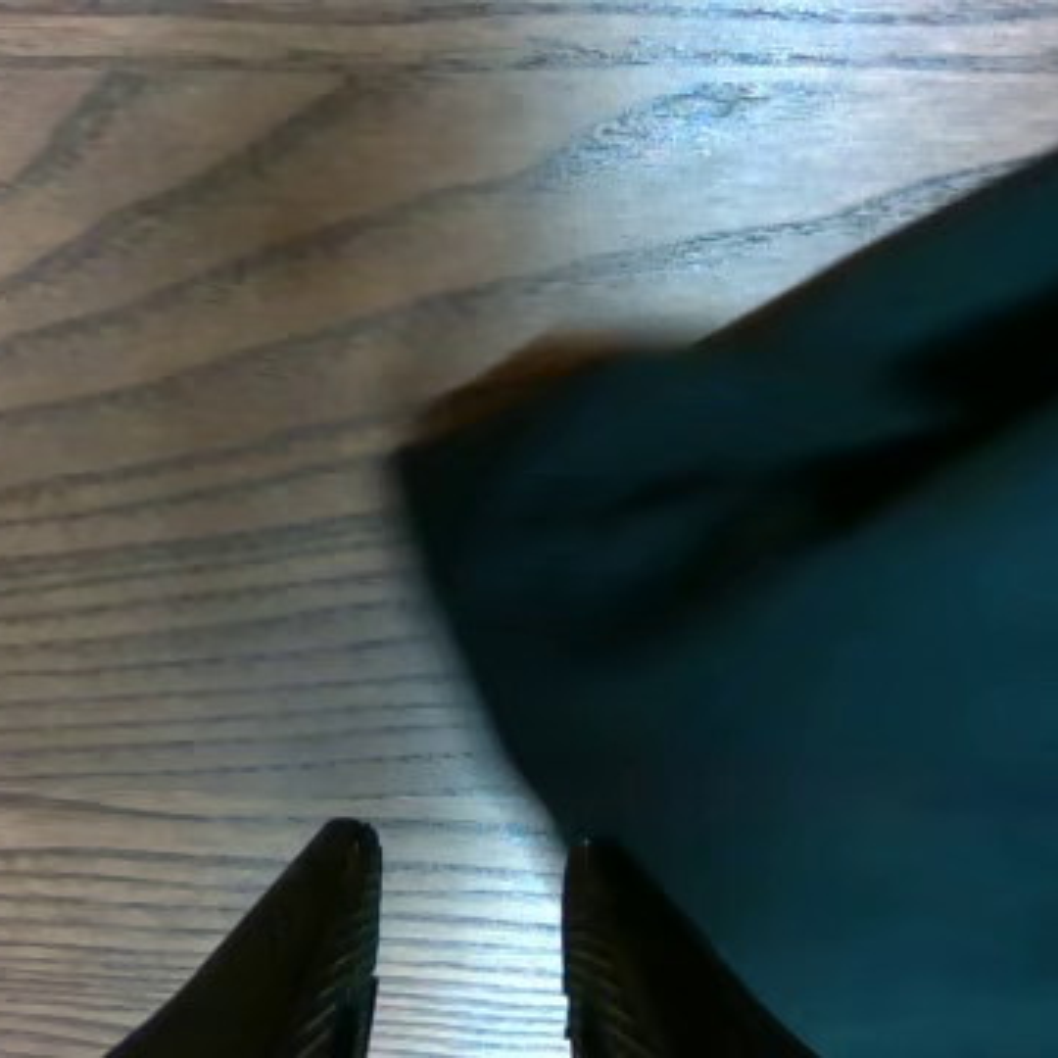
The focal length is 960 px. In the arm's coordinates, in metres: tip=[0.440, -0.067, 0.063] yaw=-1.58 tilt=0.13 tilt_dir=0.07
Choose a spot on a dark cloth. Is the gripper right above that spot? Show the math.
Dark cloth: at (924, 574)
Where the gripper would land: (477, 602)
Offset right in the image ~ 0.075 m
Offset up in the image ~ 0.006 m
Image right, in the arm's axes = (cos(yaw), sin(yaw)) = (cos(-1.58), sin(-1.58)) = (-0.009, -1.000)
Image up, in the arm's axes = (-sin(yaw), cos(yaw)) = (1.000, -0.009)
Move = offset right * image right + offset up * image up = 0.075 * (-0.009, -1.000) + 0.006 * (1.000, -0.009) = (0.005, -0.075) m
Goal = tip + move = (0.440, -0.067) + (0.005, -0.075) = (0.445, -0.142) m
Length of the move = sqrt(0.005**2 + (-0.075)**2) = 0.075 m
Lined up (within 0.02 m)? 0.075 >= 0.02, so no
